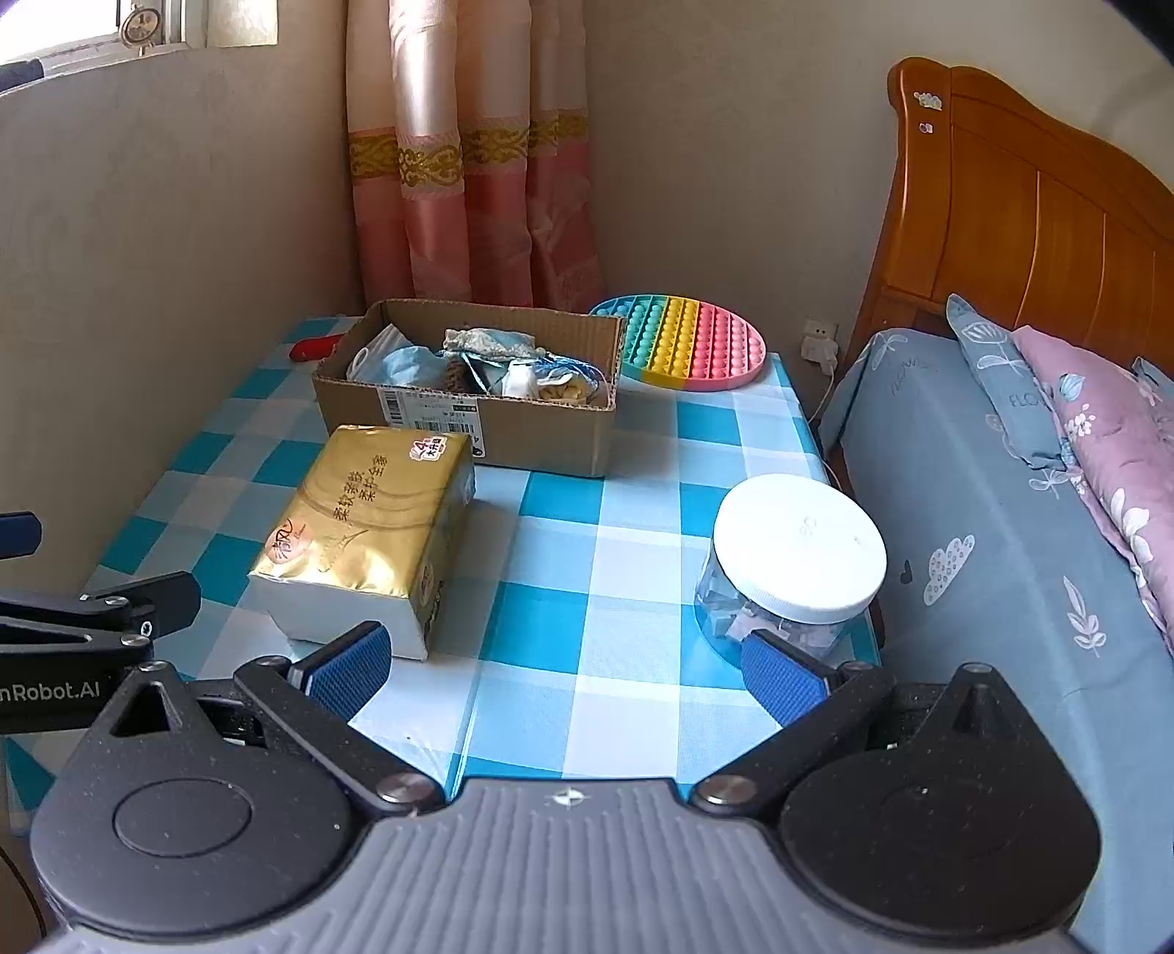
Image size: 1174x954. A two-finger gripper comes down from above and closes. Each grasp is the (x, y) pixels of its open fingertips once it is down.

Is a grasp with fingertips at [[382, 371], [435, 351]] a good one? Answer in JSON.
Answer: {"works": true}

